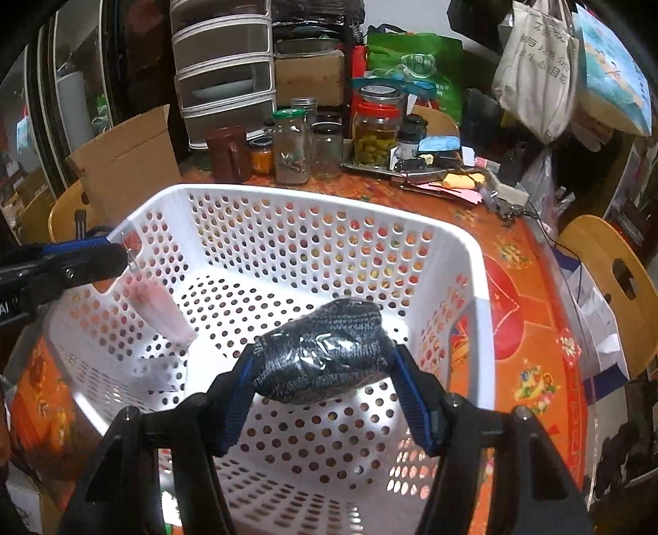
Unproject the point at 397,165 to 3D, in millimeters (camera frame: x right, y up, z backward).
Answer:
(140, 211, -481)

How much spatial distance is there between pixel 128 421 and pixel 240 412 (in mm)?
43

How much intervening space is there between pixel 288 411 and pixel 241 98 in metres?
0.576

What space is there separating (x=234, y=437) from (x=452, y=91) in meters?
1.080

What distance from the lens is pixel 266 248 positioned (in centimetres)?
25.4

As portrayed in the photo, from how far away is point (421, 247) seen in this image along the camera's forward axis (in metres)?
0.195

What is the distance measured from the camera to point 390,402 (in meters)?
0.191

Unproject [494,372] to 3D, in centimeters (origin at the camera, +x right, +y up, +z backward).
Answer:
(7.9, -4.8, -9.5)

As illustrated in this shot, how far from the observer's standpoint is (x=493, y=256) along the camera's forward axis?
339mm

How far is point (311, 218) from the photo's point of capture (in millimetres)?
215

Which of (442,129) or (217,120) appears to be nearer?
(217,120)

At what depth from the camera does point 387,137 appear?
459mm

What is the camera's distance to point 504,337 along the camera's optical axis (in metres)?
0.242

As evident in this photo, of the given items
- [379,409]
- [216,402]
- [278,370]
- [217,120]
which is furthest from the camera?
[217,120]

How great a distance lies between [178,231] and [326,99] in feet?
2.612

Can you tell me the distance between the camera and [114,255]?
0.108 meters

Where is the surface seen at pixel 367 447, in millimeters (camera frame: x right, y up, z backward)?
(32, -142, -164)

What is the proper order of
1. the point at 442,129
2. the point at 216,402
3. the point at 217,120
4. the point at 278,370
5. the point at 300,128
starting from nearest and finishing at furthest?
the point at 216,402 → the point at 278,370 → the point at 300,128 → the point at 217,120 → the point at 442,129

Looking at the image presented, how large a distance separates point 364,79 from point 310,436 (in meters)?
1.038

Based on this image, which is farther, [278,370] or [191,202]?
[191,202]

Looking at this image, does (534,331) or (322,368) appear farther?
(534,331)

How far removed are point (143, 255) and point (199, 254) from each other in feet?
0.251

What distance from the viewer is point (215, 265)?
295 mm
